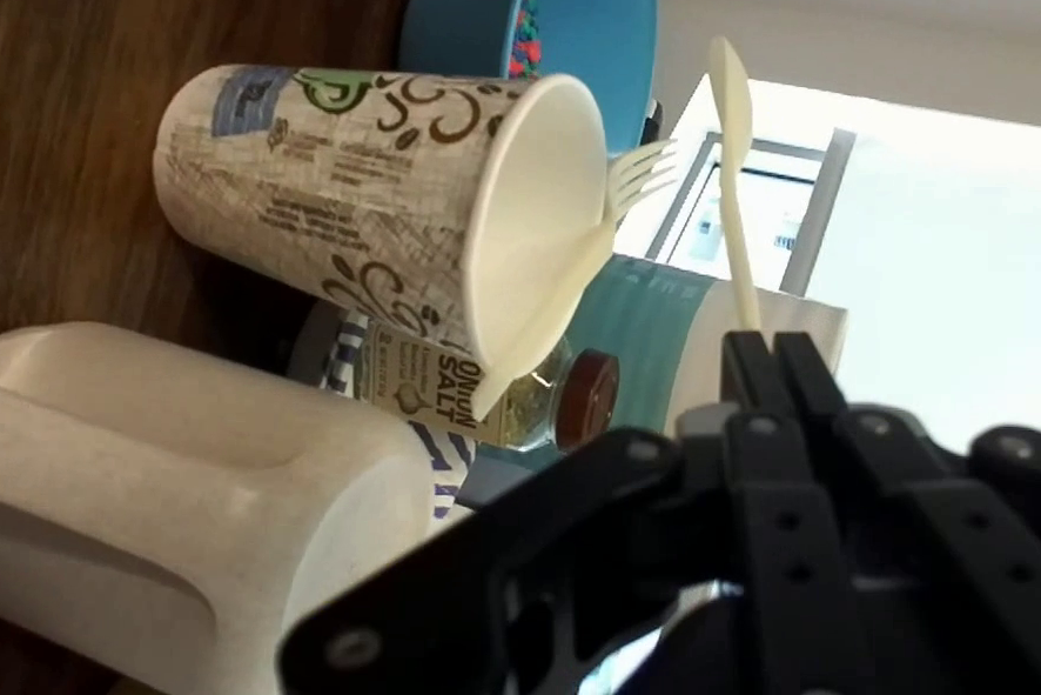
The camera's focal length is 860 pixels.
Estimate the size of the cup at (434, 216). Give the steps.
True size ≈ 13.4 cm
Opposite edges: (162, 208), (596, 222)
Size in pixels = √((596 − 162)² + (222 − 208)²) = 434 px
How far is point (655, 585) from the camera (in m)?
0.12
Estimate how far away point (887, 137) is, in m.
1.65
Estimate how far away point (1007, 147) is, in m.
1.56
